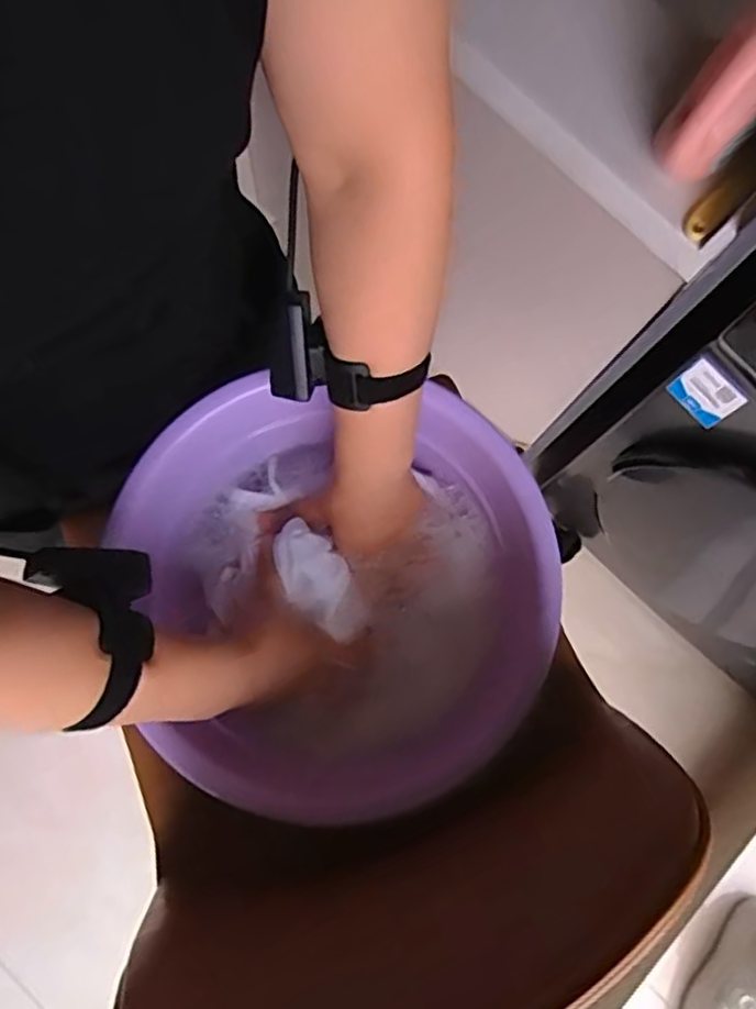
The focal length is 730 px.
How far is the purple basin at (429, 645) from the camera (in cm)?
54.1
